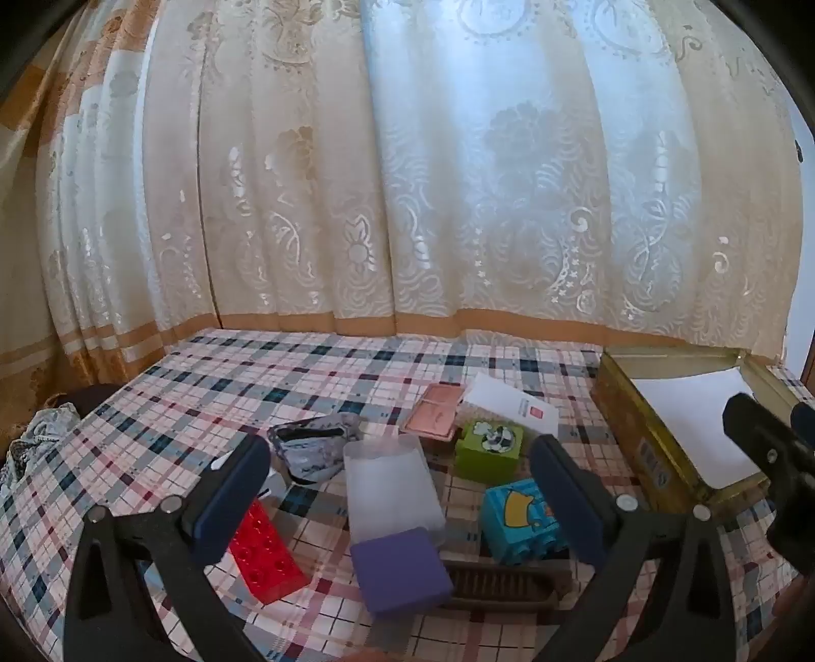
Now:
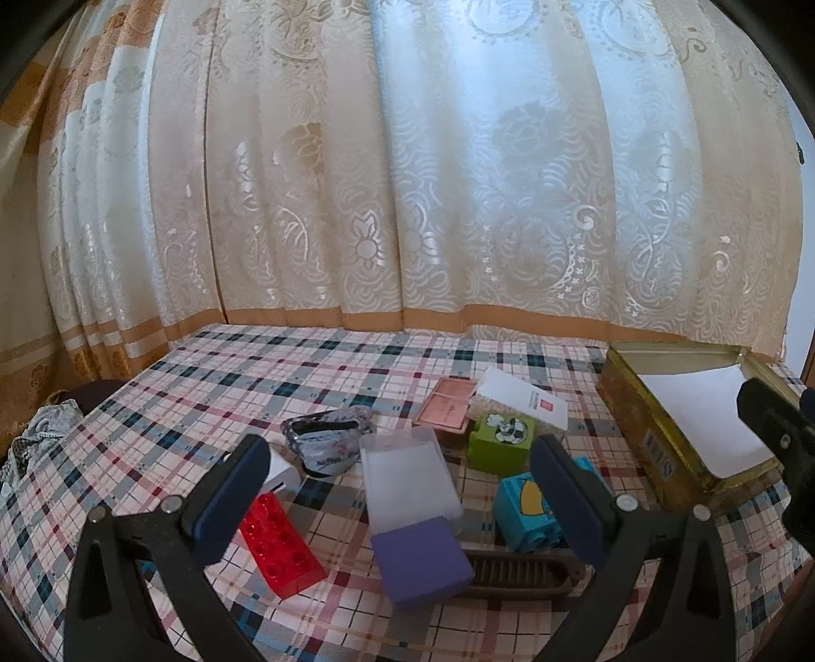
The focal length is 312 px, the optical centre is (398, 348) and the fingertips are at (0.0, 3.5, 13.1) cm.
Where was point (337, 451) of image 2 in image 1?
[322, 458]
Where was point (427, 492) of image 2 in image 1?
[411, 501]
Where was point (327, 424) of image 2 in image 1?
[312, 432]
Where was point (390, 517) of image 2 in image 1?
[371, 526]
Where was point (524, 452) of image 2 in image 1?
[512, 461]
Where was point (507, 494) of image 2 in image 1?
[491, 505]
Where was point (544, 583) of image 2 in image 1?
[529, 596]
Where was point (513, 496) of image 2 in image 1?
[497, 507]
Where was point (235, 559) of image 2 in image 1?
[221, 564]
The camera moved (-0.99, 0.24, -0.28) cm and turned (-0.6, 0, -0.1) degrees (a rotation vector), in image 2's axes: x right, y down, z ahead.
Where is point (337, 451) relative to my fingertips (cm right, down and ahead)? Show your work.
Match in image 1: (322, 458)
Lens distortion: too large to triangulate
Estimated depth ≈ 20.0 cm
Right of the camera ≈ -4.1 cm
Down from the camera ≈ 6.9 cm
Offset = (right, down, depth) − fingertips = (-4.1, 6.9, 20.0) − (0.0, 3.5, 13.1) = (-4.1, 3.4, 6.9) cm
Would closing now pinch that exact spot? no
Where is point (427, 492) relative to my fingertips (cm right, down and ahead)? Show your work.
Match in image 1: (411, 501)
Lens distortion: too large to triangulate
Estimated depth ≈ 16.4 cm
Right of the camera ≈ 1.7 cm
Down from the camera ≈ 8.2 cm
Offset = (right, down, depth) − fingertips = (1.7, 8.2, 16.4) − (0.0, 3.5, 13.1) = (1.7, 4.7, 3.3) cm
Would closing now pinch that exact spot? no
